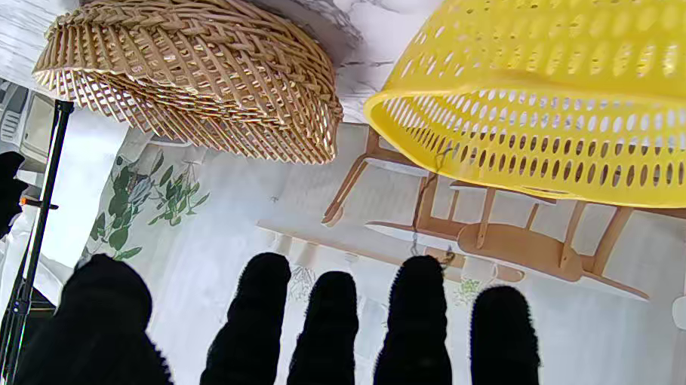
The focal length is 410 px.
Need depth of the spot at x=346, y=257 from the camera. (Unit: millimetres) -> 739 millimeters
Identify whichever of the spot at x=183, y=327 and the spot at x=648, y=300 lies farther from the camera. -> the spot at x=183, y=327
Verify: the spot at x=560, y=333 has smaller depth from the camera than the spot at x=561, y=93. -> no
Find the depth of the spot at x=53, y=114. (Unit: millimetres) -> 1258 millimeters
